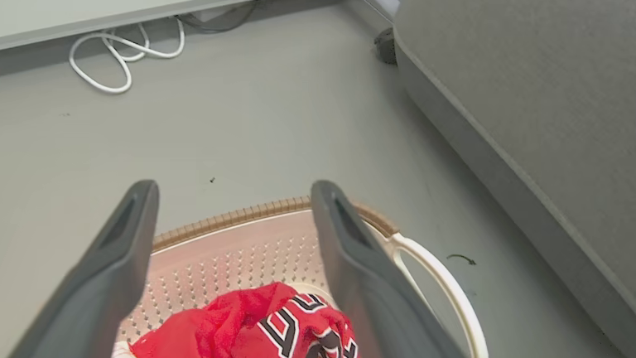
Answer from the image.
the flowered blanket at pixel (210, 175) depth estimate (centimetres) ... Not visible.
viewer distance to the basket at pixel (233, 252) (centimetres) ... 35.8
